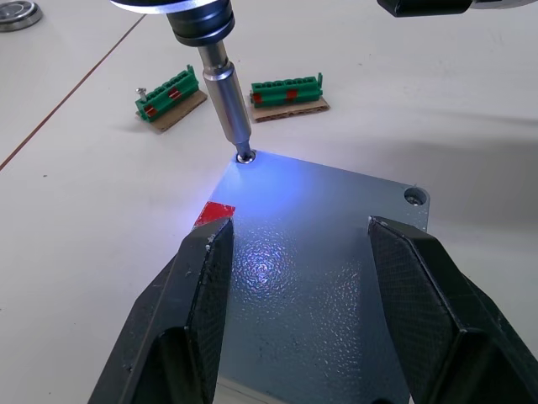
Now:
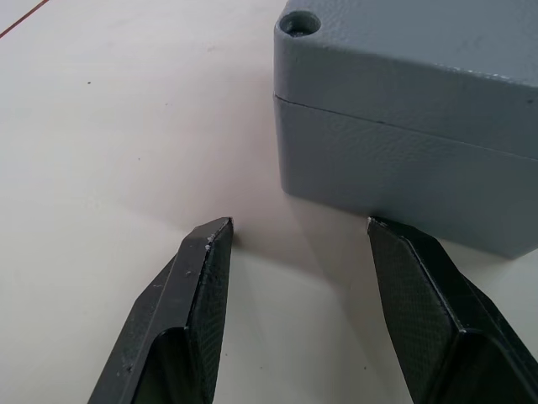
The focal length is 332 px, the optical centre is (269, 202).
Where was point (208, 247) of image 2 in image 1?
on the gripper
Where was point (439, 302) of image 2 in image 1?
on the gripper
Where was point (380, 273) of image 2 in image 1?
on the gripper
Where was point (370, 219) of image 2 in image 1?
on the gripper
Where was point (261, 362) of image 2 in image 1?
out of view
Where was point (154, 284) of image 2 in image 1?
on the gripper
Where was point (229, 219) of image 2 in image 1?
on the gripper
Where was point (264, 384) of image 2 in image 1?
out of view
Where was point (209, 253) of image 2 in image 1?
on the gripper
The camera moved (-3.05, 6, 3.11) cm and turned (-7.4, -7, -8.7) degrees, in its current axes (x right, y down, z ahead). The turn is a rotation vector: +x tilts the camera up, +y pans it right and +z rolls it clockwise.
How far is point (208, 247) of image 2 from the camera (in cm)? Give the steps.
Same point in image 1: it moves with the camera, so can't triangulate
Depth ~ 7.2 cm
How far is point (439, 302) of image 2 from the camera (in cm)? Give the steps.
Same point in image 1: it moves with the camera, so can't triangulate
Depth ~ 5.9 cm
